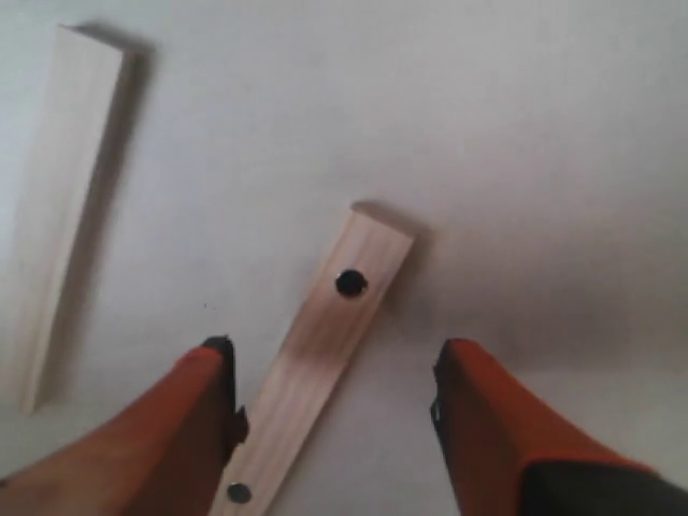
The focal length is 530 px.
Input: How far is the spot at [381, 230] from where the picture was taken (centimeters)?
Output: 12.9 cm.
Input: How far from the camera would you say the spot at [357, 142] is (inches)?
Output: 5.1 in.
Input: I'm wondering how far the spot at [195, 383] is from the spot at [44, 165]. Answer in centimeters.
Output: 8.1 cm.
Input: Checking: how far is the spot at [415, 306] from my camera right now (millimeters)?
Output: 139 mm.
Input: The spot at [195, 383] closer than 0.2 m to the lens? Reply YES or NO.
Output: YES.
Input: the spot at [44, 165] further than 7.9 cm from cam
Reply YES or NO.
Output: YES.
